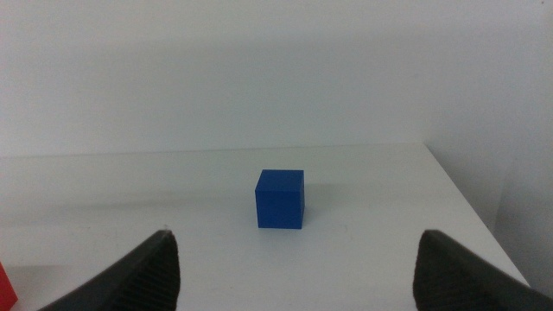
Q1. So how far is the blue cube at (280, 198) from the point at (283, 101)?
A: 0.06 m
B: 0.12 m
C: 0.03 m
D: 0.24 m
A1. D

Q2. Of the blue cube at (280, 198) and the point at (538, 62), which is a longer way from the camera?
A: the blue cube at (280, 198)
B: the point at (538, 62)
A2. B

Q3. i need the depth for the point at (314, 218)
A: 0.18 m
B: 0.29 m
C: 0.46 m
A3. C

